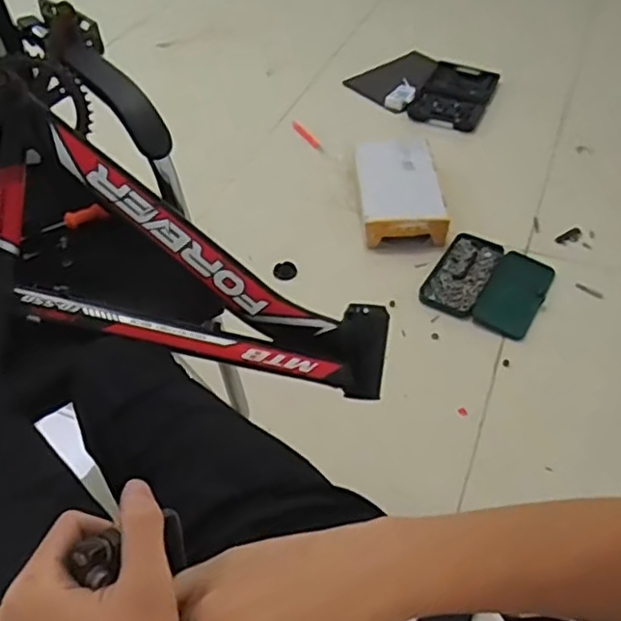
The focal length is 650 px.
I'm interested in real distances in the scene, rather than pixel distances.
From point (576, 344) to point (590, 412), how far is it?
160 millimetres

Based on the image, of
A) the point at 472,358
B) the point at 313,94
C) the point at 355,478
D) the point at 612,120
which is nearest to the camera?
the point at 355,478

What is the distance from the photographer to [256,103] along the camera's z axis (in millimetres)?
2031

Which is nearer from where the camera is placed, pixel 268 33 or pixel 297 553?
pixel 297 553

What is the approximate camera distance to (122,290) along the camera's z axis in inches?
34.18

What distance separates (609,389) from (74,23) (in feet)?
3.646

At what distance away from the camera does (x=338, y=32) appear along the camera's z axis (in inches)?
91.76

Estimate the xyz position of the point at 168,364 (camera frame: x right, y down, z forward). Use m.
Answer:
(-0.162, 0.061, 0.739)

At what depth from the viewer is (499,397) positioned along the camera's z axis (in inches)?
49.78

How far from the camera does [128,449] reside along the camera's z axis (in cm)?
58.8

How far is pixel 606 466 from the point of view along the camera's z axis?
117.0cm

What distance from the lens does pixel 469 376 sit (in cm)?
130.0

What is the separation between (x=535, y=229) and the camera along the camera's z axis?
1592 mm

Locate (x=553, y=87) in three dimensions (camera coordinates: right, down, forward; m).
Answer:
(0.722, -0.665, 1.934)

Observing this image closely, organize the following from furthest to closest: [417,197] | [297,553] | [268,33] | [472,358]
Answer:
[268,33] → [417,197] → [472,358] → [297,553]

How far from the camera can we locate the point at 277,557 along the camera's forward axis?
32.4cm

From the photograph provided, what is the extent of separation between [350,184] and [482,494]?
2.809 feet

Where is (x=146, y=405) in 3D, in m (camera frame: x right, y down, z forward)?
(-0.156, 0.090, 0.617)

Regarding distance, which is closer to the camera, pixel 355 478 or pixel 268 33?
pixel 355 478

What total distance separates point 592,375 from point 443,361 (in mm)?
291

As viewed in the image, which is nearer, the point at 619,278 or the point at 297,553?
the point at 297,553

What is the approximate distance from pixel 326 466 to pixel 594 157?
47.84 inches

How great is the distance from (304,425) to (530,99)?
1.255m
